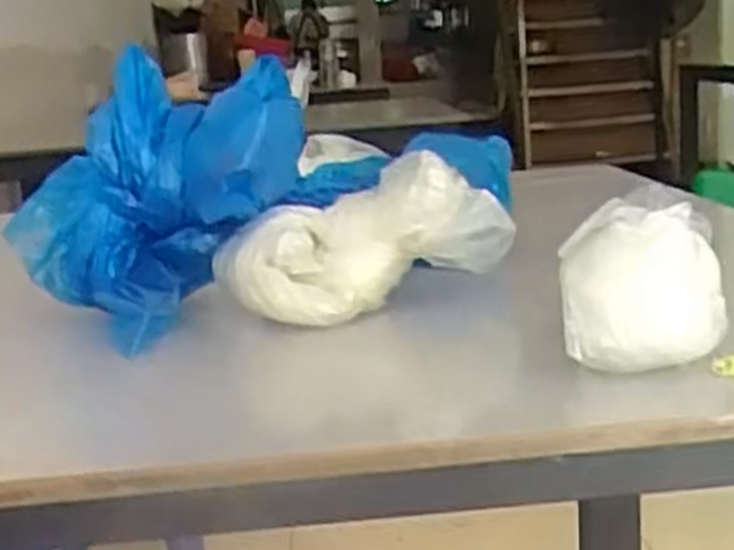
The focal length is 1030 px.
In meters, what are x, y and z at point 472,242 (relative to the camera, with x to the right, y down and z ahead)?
(0.054, -0.016, 0.525)

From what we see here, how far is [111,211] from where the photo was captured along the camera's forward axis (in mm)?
521

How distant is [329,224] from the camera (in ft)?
1.72

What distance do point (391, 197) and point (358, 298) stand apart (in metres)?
0.06

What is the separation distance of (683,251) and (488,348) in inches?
6.23

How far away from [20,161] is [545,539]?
1.14 m

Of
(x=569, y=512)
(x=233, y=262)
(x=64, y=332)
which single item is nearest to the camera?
(x=233, y=262)

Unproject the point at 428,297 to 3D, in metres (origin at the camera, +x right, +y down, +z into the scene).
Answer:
(0.032, 0.012, 0.540)

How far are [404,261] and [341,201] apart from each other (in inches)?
2.01

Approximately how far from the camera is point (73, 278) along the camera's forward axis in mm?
539

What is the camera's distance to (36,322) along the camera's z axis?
4.385 feet

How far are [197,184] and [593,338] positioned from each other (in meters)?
0.21

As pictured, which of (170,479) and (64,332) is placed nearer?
(170,479)

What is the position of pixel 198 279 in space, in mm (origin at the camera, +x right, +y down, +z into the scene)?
(-90, 3, 550)

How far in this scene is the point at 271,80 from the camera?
0.51 m

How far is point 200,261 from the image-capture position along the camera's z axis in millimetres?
537

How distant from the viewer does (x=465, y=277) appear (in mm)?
530

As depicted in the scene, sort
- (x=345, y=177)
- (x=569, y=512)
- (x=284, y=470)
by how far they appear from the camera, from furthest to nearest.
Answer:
(x=569, y=512) → (x=345, y=177) → (x=284, y=470)

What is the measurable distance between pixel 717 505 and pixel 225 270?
1669 millimetres

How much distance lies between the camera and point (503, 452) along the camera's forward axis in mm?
352

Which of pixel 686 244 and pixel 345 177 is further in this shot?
pixel 345 177

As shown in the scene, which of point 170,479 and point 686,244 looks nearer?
point 170,479

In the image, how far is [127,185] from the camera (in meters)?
0.51
